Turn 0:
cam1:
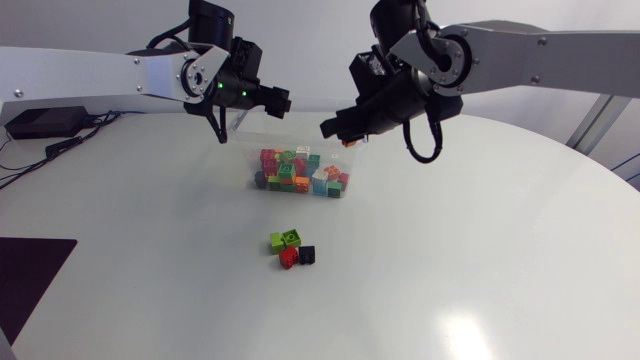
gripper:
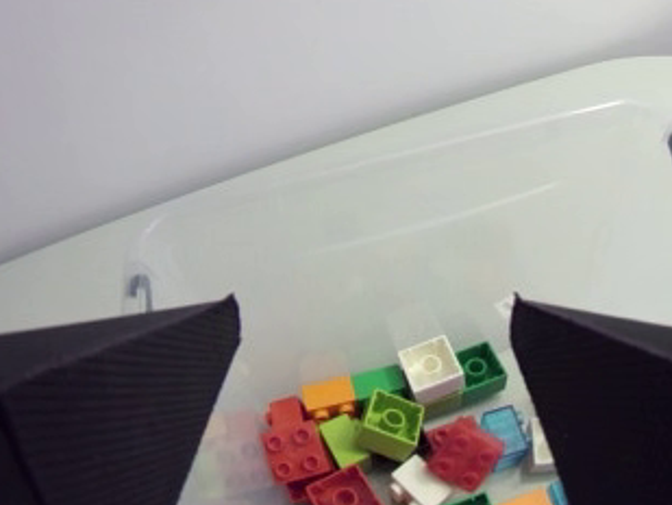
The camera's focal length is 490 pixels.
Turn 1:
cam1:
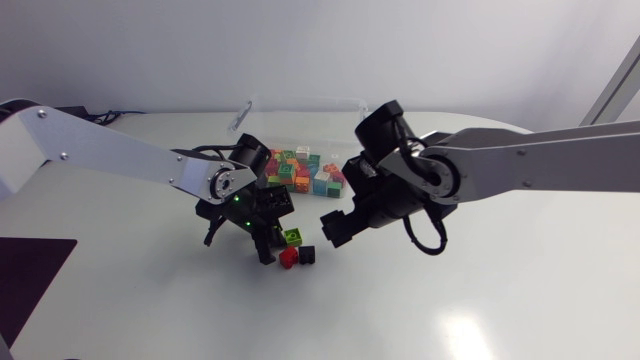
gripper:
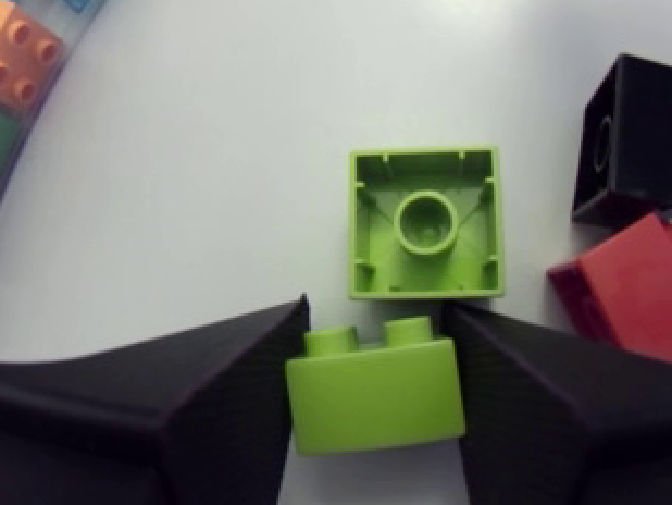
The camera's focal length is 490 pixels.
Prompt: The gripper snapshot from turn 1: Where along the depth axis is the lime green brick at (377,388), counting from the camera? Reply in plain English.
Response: About 91 mm.

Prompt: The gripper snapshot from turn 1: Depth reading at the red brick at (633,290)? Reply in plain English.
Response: 80 mm from the camera.

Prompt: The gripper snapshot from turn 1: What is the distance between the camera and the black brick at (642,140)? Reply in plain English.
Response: 82 mm from the camera.

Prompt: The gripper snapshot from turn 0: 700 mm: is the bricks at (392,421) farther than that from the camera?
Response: Nope

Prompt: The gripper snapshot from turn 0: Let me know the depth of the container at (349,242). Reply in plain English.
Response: Estimated at 242 mm.

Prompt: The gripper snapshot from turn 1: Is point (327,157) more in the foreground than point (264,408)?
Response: Nope

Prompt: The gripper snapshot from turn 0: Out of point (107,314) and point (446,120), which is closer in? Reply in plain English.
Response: Point (107,314) is closer to the camera.

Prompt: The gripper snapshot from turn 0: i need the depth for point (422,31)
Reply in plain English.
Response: The camera is 492 mm from point (422,31).

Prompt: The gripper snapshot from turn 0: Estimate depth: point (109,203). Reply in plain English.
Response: It's roughly 489 mm from the lens.

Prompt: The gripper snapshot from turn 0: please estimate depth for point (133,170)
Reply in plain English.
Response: 476 mm, roughly.

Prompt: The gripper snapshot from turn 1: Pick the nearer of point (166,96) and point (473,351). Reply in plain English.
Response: Closer: point (473,351)

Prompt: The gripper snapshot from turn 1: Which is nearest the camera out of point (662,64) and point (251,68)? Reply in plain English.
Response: That would be point (662,64).

